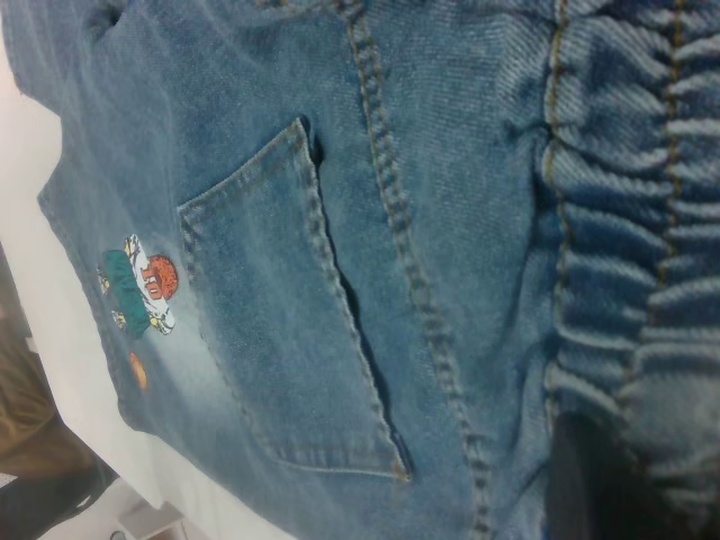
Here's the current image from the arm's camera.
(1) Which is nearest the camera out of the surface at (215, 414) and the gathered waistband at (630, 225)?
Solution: the gathered waistband at (630, 225)
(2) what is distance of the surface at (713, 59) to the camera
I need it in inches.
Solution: 4.1 inches
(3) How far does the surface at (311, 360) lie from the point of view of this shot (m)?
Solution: 0.249 meters
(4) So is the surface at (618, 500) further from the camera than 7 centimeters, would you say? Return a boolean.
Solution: true
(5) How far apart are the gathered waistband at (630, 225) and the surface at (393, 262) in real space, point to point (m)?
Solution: 0.073 meters
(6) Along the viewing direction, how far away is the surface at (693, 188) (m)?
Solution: 0.110 meters
